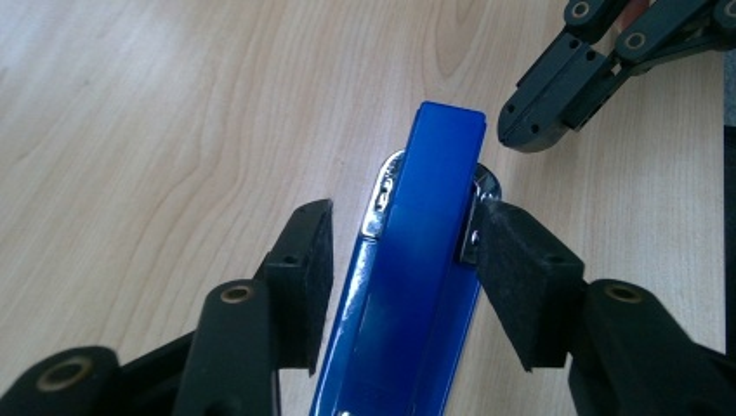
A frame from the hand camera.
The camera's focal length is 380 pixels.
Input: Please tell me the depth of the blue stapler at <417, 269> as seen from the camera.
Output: Close to 11.9 centimeters.
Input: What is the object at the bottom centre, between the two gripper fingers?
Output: A blue stapler.
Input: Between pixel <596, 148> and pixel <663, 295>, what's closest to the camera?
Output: That's pixel <663, 295>.
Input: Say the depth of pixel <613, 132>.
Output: I'd estimate 18.1 centimeters.
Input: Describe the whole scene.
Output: A blue stapler with shiny metal parts lies on a light wood-grain surface, between two black gripper fingers. Another black jointed gripper part reaches in from the top right.
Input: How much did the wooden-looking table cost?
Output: Can't tell from the photo.
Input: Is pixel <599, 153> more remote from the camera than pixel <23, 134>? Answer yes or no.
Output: No.
